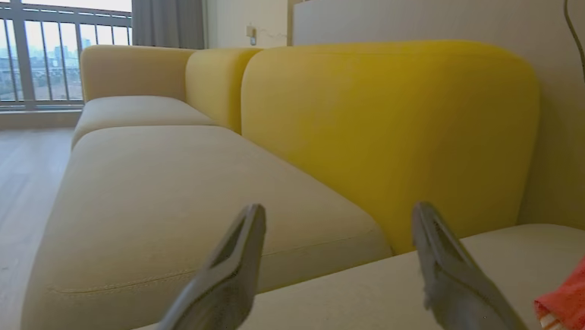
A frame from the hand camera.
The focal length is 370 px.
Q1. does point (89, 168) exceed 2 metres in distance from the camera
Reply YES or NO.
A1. NO

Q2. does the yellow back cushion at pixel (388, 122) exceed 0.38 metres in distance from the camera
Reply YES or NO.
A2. YES

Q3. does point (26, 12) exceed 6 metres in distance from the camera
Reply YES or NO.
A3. NO

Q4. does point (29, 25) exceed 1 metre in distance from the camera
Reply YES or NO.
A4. YES

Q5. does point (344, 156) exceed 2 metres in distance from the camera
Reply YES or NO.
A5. NO

